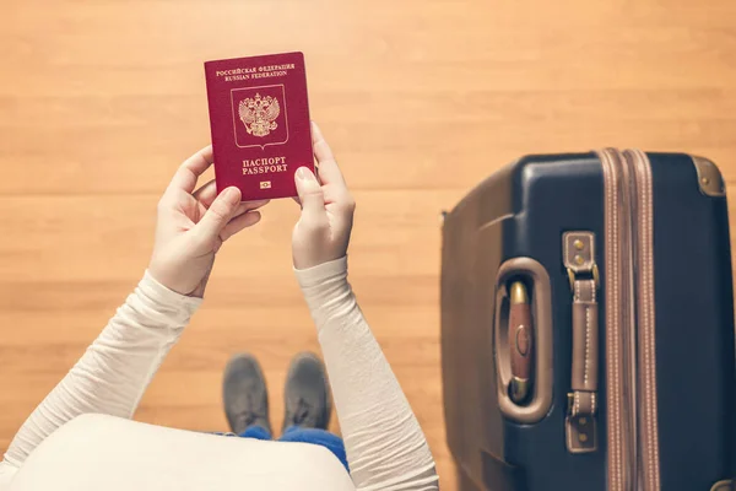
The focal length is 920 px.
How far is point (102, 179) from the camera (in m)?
1.390
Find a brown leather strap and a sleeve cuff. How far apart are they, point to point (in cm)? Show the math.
Brown leather strap: at (583, 343), depth ~ 93.8 cm
Sleeve cuff: at (167, 296), depth ~ 94.1 cm
Gap in the image plane ~ 42.8 cm
Depth gap = 94.1 - 93.8 = 0.3 cm
Distance = sqrt(gap in the image plane**2 + depth gap**2) = sqrt(42.8**2 + 0.3**2) = 42.8 cm
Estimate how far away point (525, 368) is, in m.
0.952
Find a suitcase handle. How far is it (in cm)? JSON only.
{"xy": [523, 340], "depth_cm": 94.8}
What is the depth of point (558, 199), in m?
0.947
